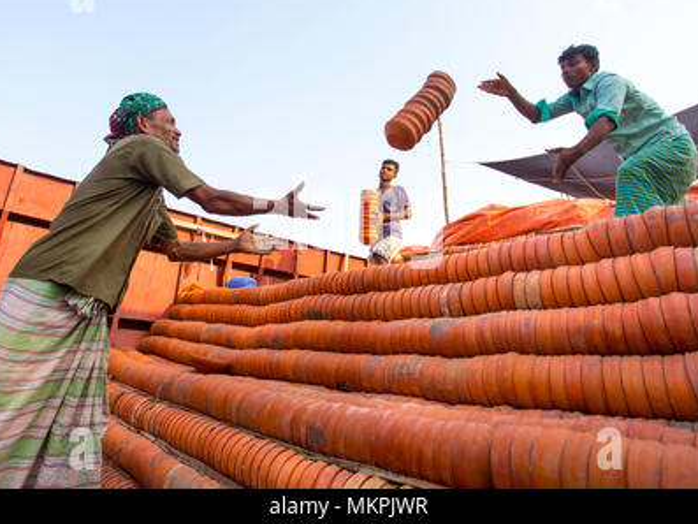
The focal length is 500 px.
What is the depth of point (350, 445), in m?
1.456
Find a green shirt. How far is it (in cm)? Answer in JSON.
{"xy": [111, 220], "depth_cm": 159.0}
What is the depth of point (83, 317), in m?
1.521
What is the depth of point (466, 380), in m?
1.694
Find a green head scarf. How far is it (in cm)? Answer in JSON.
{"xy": [130, 115], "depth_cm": 184.7}
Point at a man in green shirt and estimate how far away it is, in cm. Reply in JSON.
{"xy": [621, 127], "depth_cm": 230.4}
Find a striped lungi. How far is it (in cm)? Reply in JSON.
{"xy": [656, 176], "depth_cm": 215.4}
